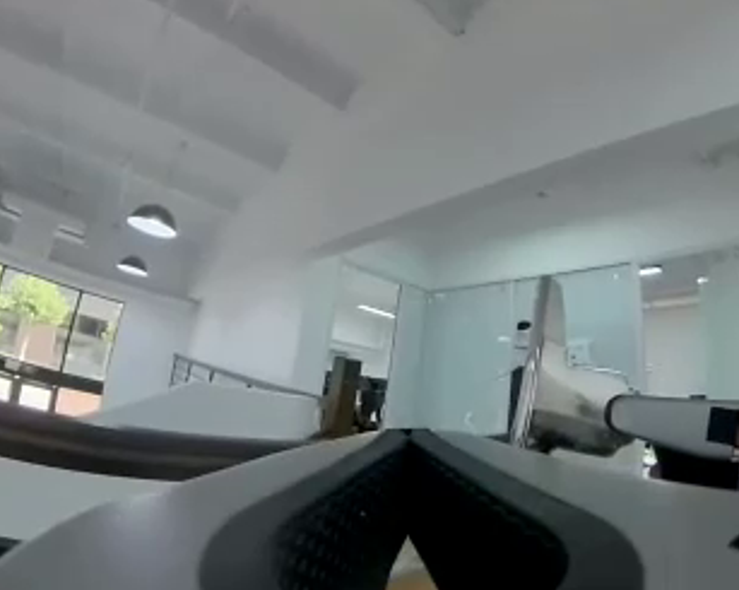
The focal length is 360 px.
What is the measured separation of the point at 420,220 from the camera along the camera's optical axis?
2.33m

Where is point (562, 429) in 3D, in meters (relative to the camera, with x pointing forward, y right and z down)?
(0.218, 0.125, 0.092)

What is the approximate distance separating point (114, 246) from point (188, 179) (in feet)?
9.07

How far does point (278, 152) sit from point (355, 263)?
5.650 feet

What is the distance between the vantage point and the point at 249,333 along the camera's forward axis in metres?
4.46

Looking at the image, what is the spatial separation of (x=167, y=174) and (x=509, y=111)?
15.442ft

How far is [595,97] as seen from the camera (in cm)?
132.1

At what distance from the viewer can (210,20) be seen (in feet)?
8.07

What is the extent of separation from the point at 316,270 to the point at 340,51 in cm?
213.1

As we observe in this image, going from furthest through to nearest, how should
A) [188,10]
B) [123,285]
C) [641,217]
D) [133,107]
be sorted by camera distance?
[123,285] → [133,107] → [641,217] → [188,10]

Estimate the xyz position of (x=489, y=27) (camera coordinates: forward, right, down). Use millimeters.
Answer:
(1948, 777, -1762)

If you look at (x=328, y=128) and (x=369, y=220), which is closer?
(x=369, y=220)

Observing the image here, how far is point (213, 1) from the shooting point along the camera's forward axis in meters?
2.32

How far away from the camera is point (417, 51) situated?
254.3cm

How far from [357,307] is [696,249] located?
3589 millimetres

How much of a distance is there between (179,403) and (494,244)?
3.38 m

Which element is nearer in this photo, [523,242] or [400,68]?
[400,68]

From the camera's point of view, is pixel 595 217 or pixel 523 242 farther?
pixel 523 242

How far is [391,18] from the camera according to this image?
234.0cm

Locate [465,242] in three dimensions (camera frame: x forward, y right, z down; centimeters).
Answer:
(424.6, 115.6, -62.9)

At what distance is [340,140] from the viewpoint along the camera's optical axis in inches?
126.00

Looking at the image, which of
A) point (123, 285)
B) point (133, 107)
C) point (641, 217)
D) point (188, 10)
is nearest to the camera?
point (188, 10)

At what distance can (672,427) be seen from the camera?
0.16 m
